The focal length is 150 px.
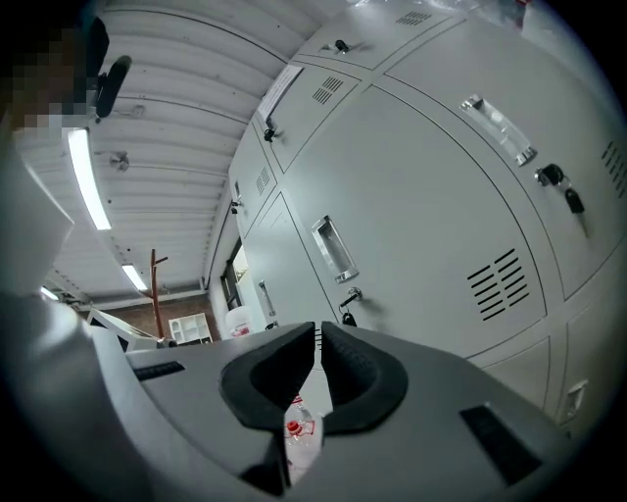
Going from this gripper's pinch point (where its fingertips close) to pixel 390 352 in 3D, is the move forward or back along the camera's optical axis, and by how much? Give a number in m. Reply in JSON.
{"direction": "back", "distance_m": 0.051}

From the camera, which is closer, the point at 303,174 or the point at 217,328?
the point at 303,174

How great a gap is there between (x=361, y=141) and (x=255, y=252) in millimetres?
405

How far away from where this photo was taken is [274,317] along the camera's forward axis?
0.396 meters

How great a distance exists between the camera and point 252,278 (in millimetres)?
478

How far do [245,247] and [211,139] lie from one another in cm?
159.9

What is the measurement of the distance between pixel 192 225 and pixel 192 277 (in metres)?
2.227

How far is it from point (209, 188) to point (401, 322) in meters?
2.359

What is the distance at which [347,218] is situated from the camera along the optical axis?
0.728 feet

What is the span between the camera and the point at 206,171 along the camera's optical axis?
4.708ft

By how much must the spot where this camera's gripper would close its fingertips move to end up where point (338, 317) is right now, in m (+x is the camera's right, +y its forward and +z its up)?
(0.046, 0.139, -0.064)

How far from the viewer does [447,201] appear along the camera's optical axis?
131 millimetres

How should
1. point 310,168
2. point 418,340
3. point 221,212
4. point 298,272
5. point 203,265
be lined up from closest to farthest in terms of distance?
point 418,340, point 310,168, point 298,272, point 221,212, point 203,265

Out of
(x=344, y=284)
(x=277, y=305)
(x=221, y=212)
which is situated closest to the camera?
(x=344, y=284)

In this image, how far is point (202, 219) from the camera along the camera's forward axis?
203.6cm

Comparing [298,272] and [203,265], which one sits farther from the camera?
[203,265]

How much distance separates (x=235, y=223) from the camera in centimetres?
211.8

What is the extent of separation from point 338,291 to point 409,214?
159 millimetres

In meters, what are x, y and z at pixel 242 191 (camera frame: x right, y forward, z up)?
(-0.281, 0.508, 0.225)

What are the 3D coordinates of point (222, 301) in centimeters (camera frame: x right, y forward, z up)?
(-235.9, 327.6, -128.3)

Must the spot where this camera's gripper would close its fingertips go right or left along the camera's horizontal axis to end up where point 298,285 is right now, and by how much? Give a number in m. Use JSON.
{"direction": "left", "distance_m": 0.032}

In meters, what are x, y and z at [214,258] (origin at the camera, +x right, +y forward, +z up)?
(-2.168, 2.779, -0.161)

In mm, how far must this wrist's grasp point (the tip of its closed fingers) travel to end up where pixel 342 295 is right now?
142

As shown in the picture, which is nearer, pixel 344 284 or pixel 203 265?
pixel 344 284

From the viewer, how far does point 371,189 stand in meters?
0.192

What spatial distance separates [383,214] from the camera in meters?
0.184

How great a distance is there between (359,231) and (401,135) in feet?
0.491
